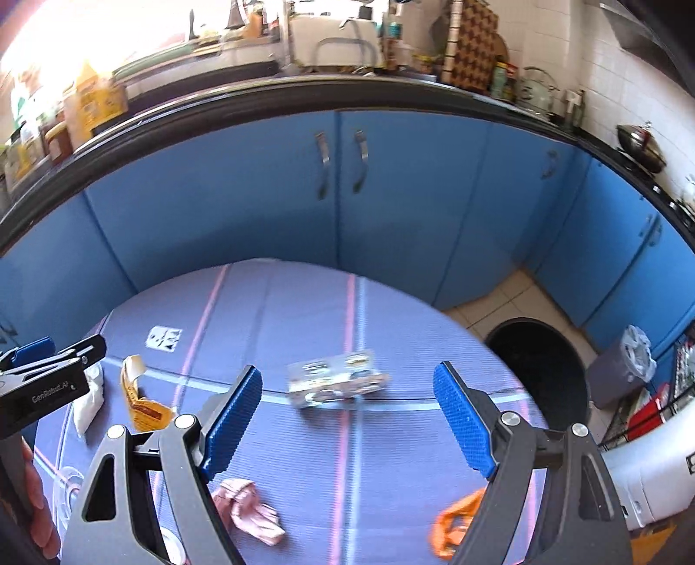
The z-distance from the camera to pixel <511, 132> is 0.472m.
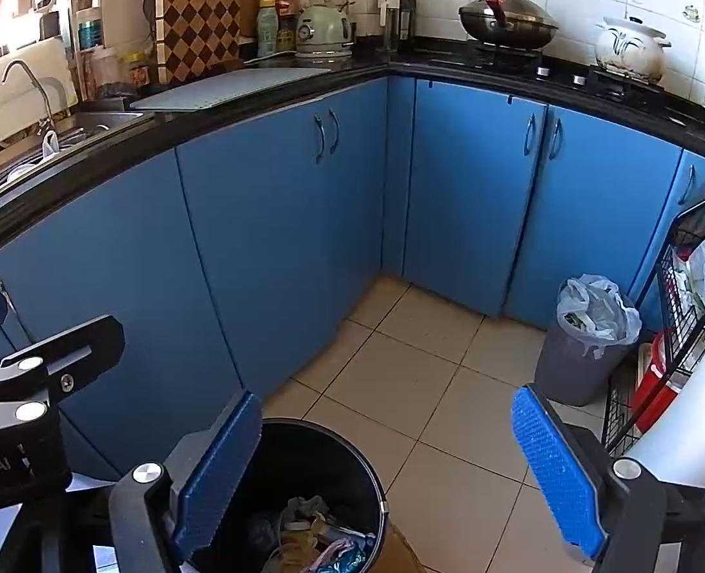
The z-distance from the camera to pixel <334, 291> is 1.144m.
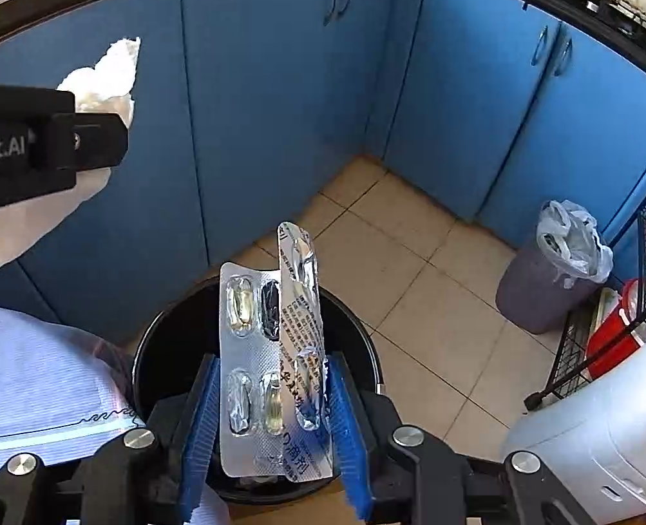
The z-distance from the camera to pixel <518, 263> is 1.001m.
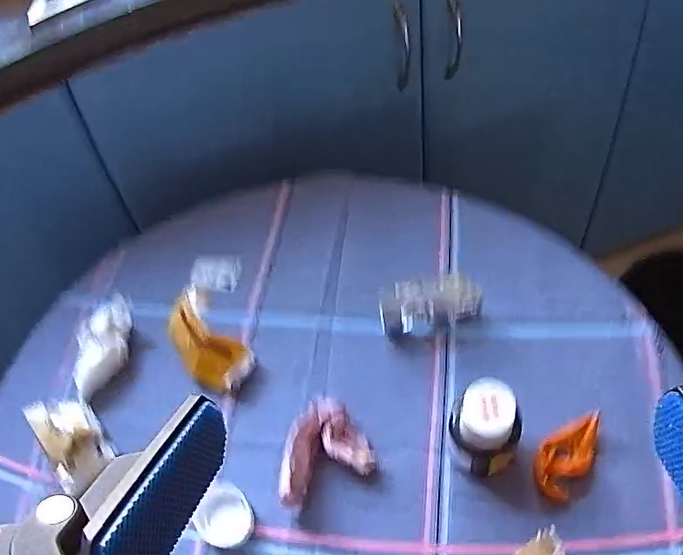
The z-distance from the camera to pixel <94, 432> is 0.348m.
